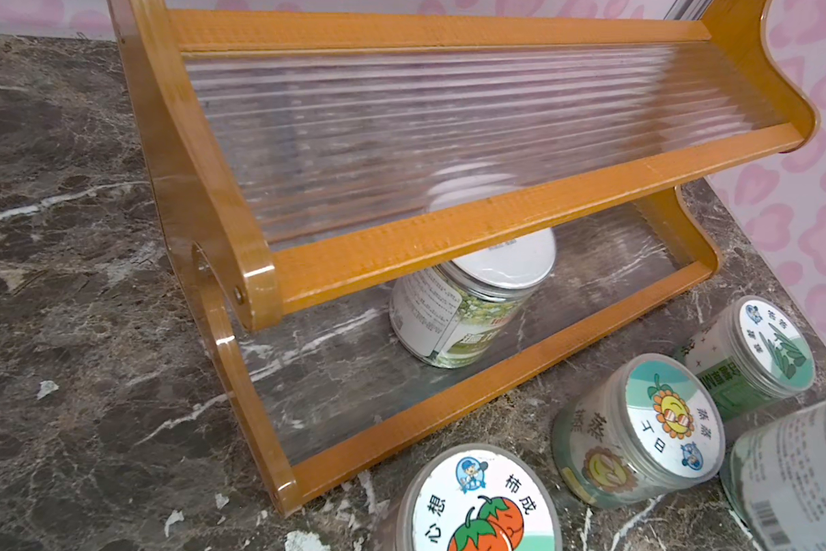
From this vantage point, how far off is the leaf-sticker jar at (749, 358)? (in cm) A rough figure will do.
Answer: The depth is 36 cm.
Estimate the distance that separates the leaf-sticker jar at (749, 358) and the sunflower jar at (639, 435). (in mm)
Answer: 149 mm or so.
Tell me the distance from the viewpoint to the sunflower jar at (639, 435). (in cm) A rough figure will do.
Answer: It's 28 cm away.
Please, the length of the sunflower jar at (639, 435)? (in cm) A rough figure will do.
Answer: around 12 cm
